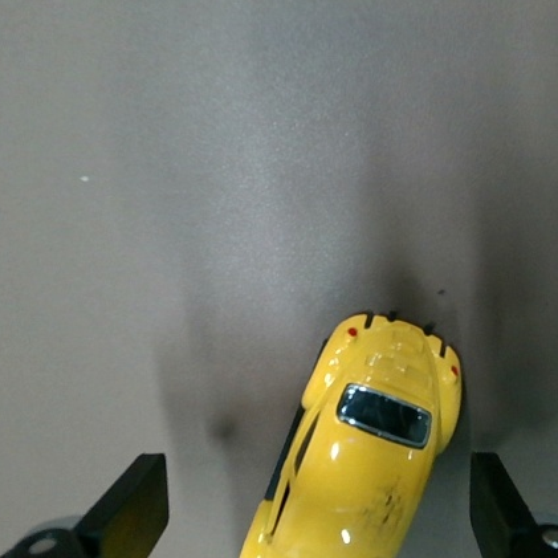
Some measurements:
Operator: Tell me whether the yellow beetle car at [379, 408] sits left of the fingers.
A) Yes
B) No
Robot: B)
